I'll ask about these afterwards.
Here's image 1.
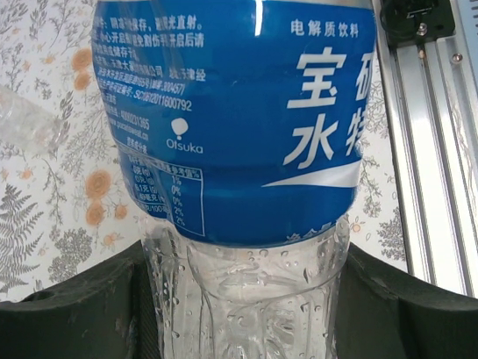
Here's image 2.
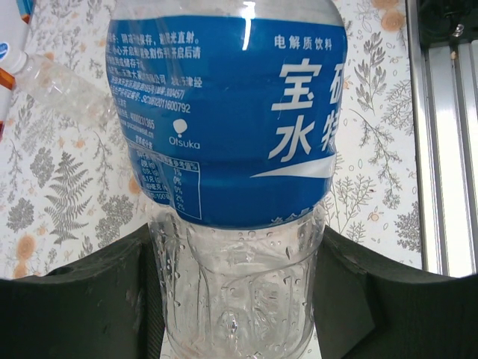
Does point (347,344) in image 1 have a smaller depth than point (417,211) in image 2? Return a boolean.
True
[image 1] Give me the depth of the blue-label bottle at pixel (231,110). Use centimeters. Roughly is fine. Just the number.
6
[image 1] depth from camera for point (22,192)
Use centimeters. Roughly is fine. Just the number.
50
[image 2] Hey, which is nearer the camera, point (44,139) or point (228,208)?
point (228,208)
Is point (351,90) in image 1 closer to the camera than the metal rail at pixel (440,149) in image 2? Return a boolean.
True
